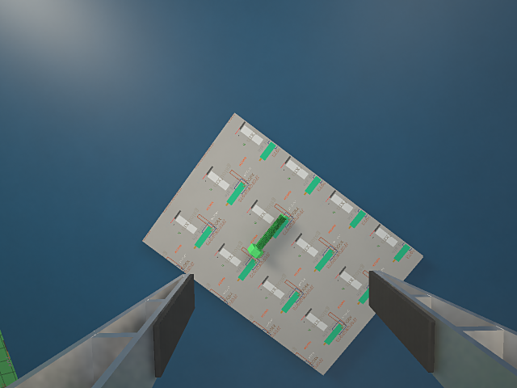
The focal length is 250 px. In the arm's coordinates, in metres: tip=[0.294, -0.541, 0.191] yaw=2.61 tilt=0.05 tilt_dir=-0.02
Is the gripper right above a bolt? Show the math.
Bolt: pixel (266, 238)
Spot straight below the gripper: (274, 231)
Offset right in the image ~ -0.008 m
Offset up in the image ~ -0.006 m
Image right, in the arm's axes = (cos(yaw), sin(yaw)) = (cos(2.61), sin(2.61)) = (-0.862, 0.507)
Image up, in the arm's axes = (-sin(yaw), cos(yaw)) = (-0.507, -0.862)
Move = offset right * image right + offset up * image up = -0.008 * (-0.862, 0.507) + (-0.006) * (-0.507, -0.862) = (0.010, 0.001) m
Target = tip + move = (0.294, -0.541) + (0.010, 0.001) = (0.304, -0.540) m
Length of the move = sqrt(0.010**2 + 0.001**2) = 0.010 m
Lined up (within 0.02 m)? 0.010 < 0.02, so yes
